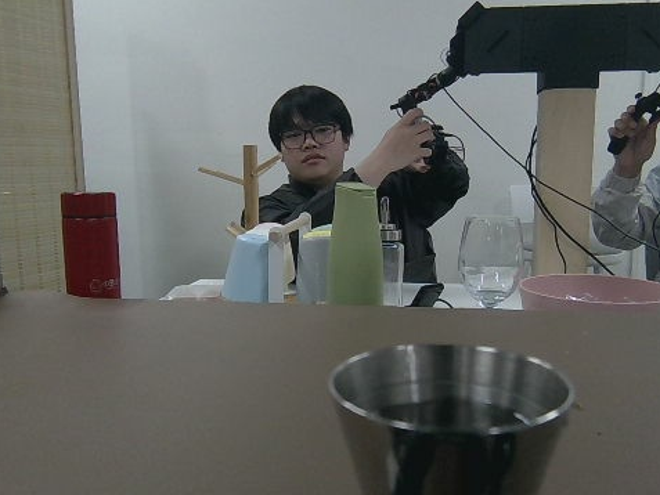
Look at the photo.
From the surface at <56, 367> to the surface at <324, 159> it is 1.05 m.
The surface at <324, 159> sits 1.49 m from the camera.
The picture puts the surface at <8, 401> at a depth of 0.43 m.
